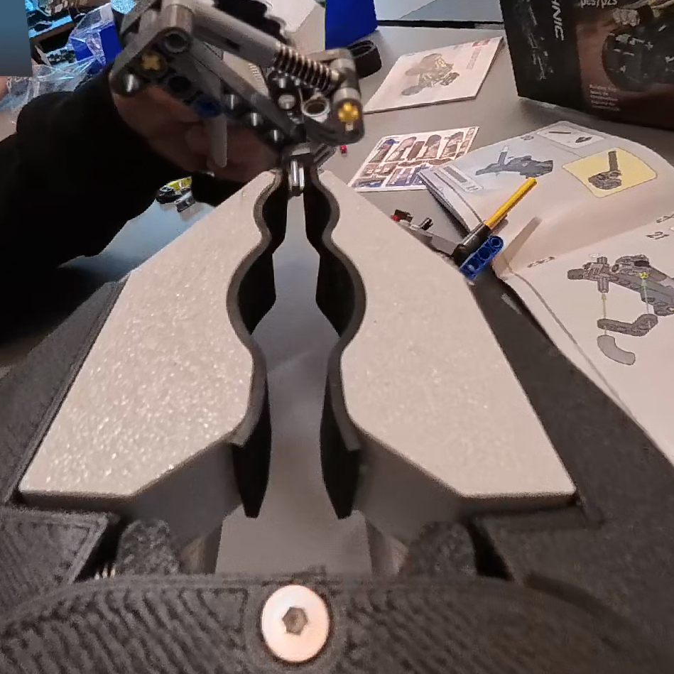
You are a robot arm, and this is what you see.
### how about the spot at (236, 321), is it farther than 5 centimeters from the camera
yep

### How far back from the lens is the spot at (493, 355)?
8.5 centimeters

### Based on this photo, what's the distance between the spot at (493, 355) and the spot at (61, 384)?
6.0 centimeters

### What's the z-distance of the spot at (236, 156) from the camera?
26.8 centimeters

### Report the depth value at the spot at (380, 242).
10.3 centimeters

